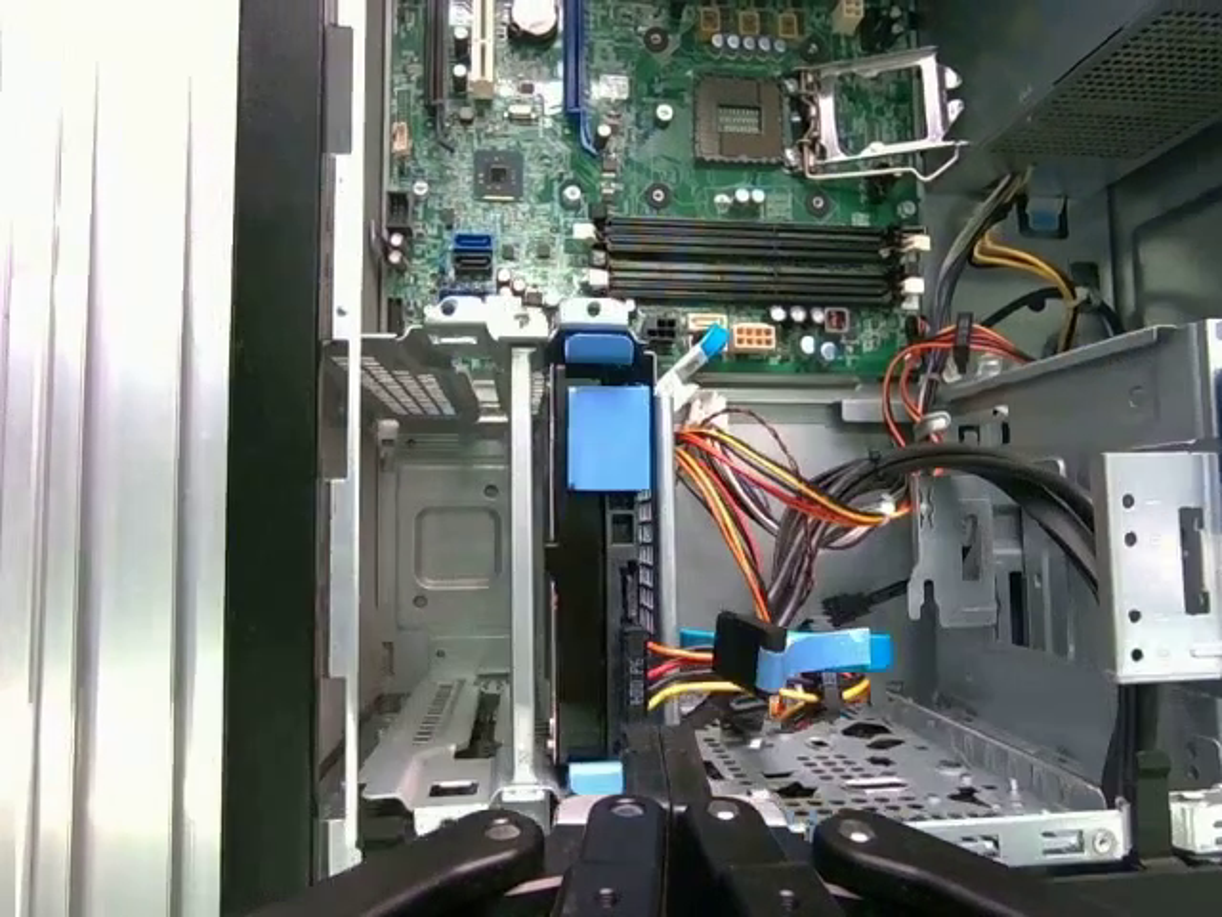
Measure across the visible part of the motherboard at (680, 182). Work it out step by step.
True size ≈ 24.3 cm
Edges: (391, 176), (919, 188)
Size in pixels = √((919 - 391)² + (188 - 176)²) = 528 px
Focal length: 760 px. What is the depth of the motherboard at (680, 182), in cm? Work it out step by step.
Depth = focal length × true size / size in pixels = 760 × 24.3 / 528 = 35.0 cm
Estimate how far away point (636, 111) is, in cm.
34.4
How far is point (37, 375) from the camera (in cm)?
32.5
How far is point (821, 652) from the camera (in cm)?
16.1
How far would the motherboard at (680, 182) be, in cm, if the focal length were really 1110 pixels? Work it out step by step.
Depth = focal length × true size / size in pixels = 1110 × 24.3 / 528 = 51.1 cm
